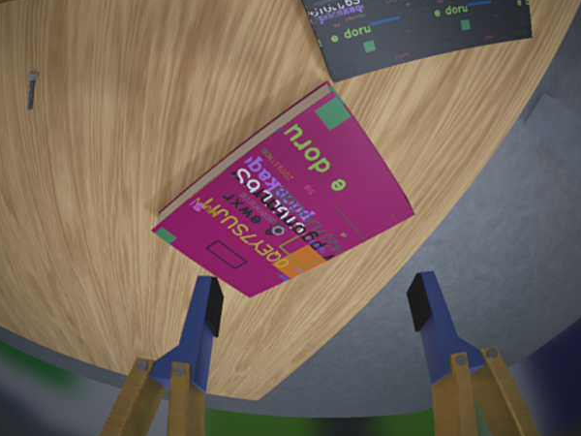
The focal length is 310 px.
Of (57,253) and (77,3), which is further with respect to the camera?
(57,253)

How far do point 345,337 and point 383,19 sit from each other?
80.41 inches

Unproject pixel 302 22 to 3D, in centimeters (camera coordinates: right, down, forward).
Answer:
(0.8, -13.1, 17.6)

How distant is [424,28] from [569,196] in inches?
67.76

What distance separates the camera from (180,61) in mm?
190

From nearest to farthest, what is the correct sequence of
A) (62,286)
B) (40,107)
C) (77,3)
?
(77,3) < (40,107) < (62,286)

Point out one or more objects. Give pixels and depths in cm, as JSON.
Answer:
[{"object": "nut", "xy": [278, 231], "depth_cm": 26.4}, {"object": "bolt", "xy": [33, 77], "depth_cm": 17.2}, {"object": "book", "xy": [290, 188], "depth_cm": 23.6}]

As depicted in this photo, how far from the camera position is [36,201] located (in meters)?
0.269

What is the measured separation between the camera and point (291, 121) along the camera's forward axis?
7.83 inches

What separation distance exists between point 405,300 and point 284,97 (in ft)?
5.572

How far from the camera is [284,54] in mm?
191

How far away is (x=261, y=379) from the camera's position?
2.005 feet

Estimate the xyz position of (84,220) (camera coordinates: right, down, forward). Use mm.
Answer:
(-232, 3, 290)

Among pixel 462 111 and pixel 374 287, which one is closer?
pixel 462 111

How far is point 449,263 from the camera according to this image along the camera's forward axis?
1443 mm

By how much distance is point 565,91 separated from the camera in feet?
2.595

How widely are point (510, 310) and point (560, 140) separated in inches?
69.17

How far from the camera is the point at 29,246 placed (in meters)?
0.321
